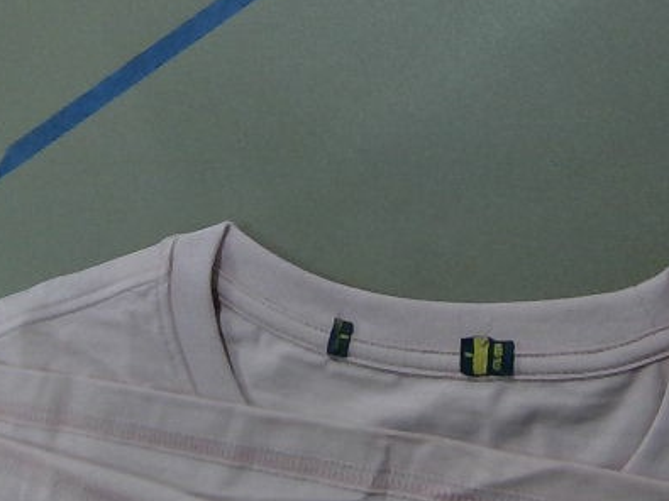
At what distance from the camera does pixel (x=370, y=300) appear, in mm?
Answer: I'd estimate 271 mm.
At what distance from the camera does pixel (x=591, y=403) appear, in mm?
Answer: I'd estimate 243 mm.
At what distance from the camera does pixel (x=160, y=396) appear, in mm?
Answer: I'd estimate 294 mm.
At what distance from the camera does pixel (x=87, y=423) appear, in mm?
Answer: I'd estimate 302 mm.
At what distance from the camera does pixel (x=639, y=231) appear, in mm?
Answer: I'd estimate 243 mm.
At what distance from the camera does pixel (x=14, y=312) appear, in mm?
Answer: I'd estimate 319 mm.
